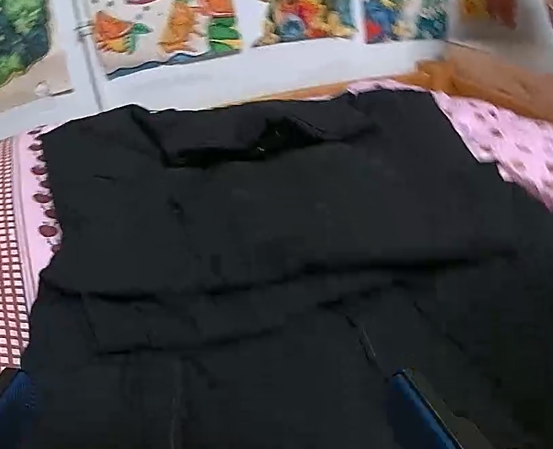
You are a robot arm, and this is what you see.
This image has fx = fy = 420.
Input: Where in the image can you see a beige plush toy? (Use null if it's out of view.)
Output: null
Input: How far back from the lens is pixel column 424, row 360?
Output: 0.250 m
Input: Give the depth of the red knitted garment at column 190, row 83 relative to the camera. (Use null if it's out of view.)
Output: null
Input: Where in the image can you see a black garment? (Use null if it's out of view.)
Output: column 273, row 242
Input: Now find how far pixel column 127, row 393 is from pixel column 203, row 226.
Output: 0.145 m
